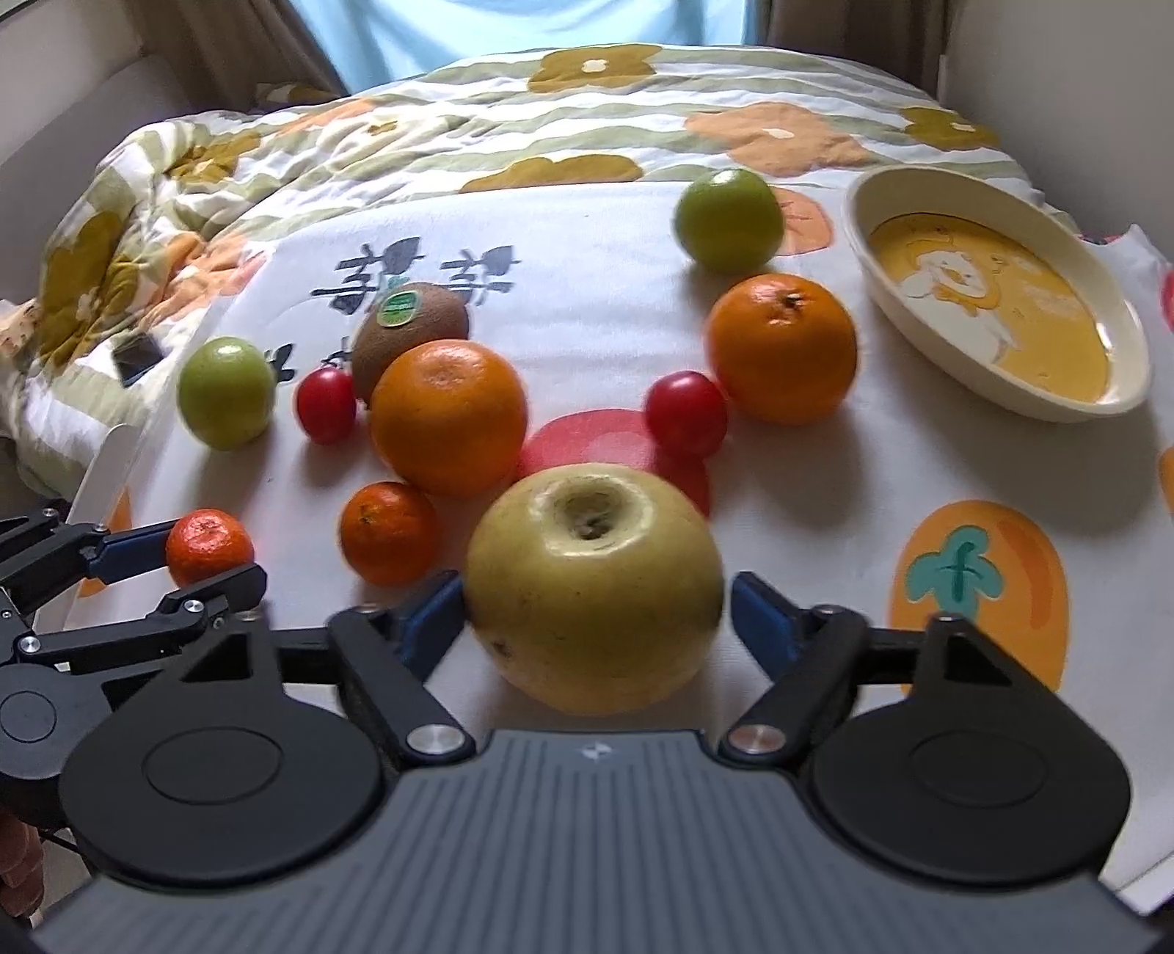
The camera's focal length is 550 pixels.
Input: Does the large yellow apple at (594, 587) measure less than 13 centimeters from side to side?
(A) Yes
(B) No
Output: (A) Yes
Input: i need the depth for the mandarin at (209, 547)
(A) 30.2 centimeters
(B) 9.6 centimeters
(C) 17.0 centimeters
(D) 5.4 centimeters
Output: (C) 17.0 centimeters
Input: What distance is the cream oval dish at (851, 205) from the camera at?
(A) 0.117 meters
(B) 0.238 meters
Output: (B) 0.238 meters
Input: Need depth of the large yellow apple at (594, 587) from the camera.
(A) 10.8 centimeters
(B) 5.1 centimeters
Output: (A) 10.8 centimeters
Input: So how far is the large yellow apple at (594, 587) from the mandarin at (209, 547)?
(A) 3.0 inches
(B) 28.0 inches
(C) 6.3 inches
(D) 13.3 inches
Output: (C) 6.3 inches
